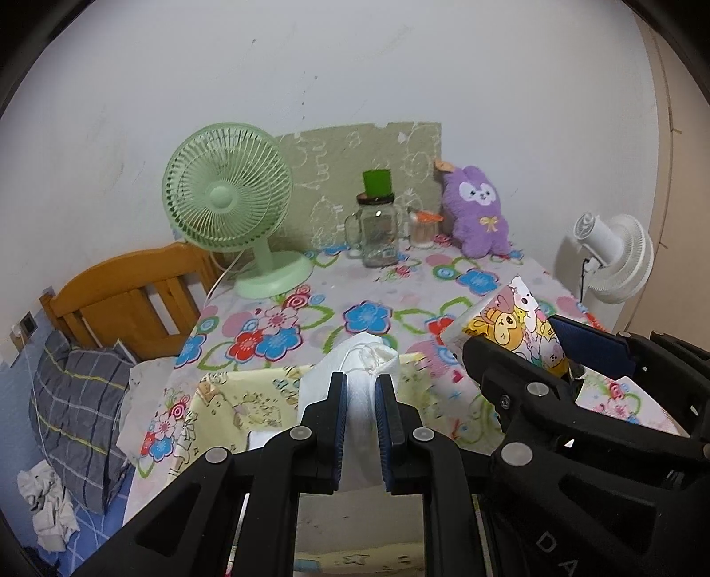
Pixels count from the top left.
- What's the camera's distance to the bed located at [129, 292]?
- The bed located at [129, 292] lies at roughly 58.8 centimeters from the camera.
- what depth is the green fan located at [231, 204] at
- Measured from the camera, the green fan located at [231, 204] is 34.1 centimeters away.
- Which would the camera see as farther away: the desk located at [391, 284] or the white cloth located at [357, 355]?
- Of the desk located at [391, 284] and the white cloth located at [357, 355], the one farther from the camera is the desk.
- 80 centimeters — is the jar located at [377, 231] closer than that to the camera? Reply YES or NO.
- YES
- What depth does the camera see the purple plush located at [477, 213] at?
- The range from the camera to the purple plush located at [477, 213] is 49.4 centimeters.
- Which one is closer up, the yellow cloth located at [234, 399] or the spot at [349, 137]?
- Of the yellow cloth located at [234, 399] and the spot at [349, 137], the camera is closer to the yellow cloth located at [234, 399].
